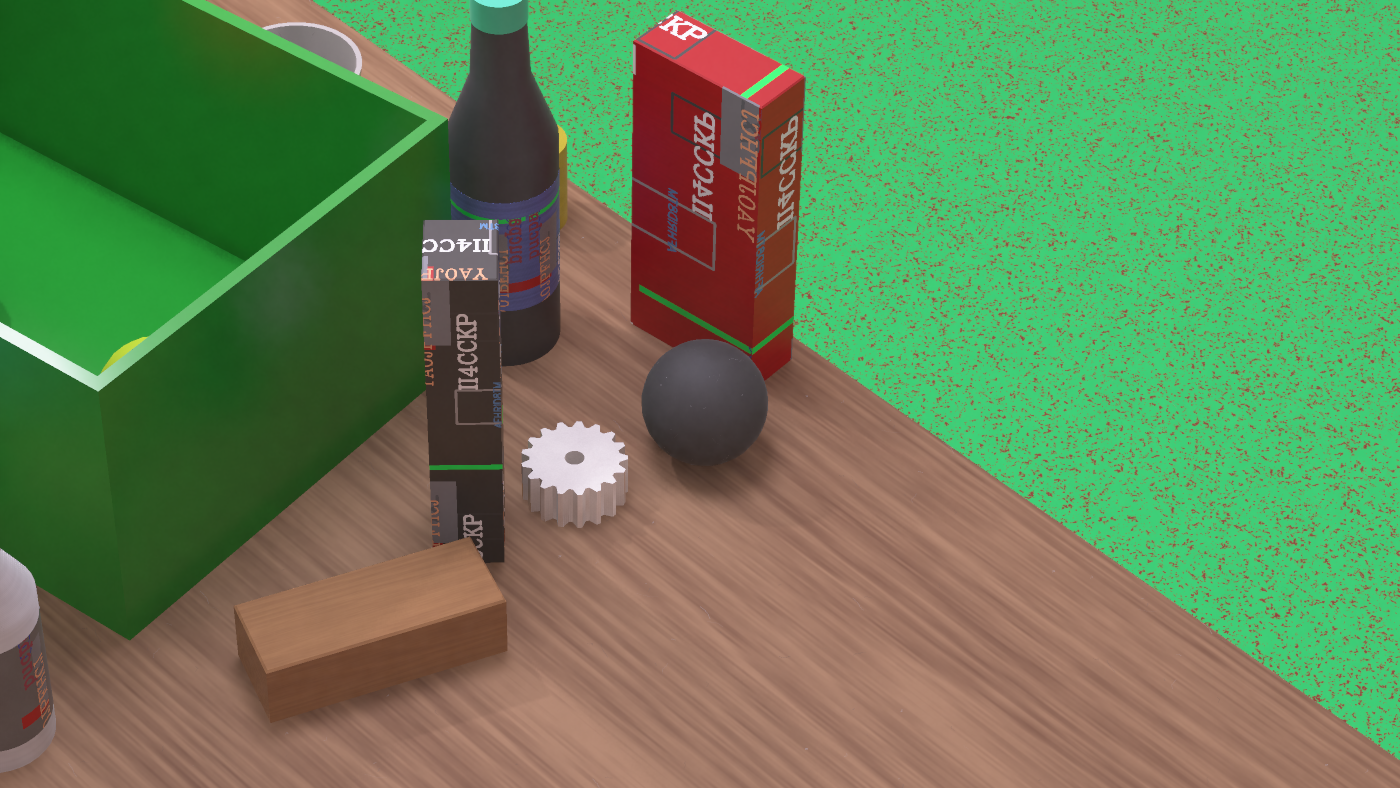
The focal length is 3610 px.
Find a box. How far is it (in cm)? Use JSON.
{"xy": [464, 383], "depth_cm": 176.9}
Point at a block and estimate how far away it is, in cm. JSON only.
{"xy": [370, 629], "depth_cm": 176.7}
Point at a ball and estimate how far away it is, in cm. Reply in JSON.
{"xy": [704, 402], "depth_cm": 186.5}
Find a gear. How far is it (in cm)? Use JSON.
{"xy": [574, 474], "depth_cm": 187.0}
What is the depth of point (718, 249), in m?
1.91
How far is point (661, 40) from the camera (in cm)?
186.0
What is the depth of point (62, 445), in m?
1.74
